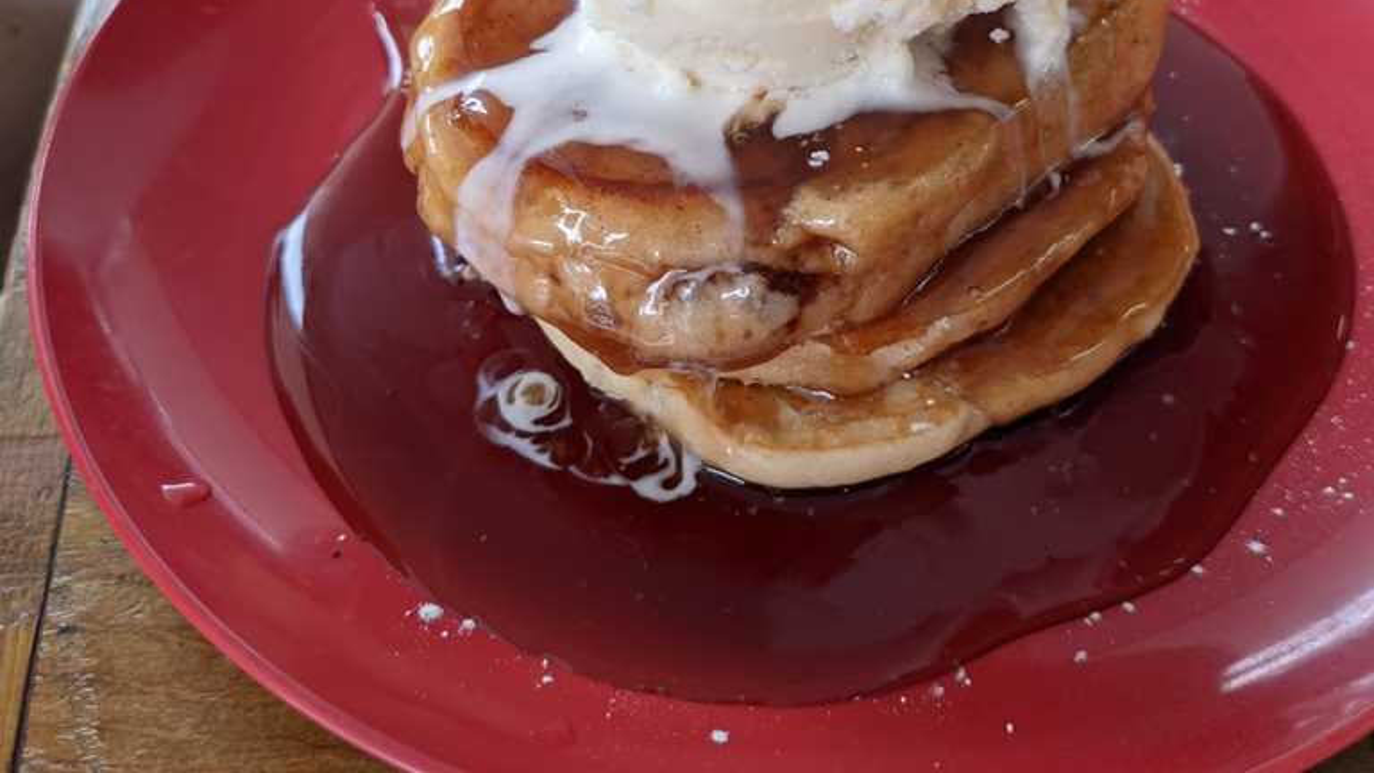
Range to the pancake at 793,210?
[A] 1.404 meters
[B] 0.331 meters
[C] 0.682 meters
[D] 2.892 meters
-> B
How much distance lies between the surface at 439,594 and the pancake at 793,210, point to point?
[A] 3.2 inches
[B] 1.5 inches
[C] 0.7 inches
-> A
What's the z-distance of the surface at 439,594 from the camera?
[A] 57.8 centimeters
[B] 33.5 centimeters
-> B
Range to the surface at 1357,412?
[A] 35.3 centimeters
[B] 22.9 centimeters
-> A
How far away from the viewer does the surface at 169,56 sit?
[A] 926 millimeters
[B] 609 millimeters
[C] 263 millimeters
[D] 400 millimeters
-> D
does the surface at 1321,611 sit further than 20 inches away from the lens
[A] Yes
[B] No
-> B
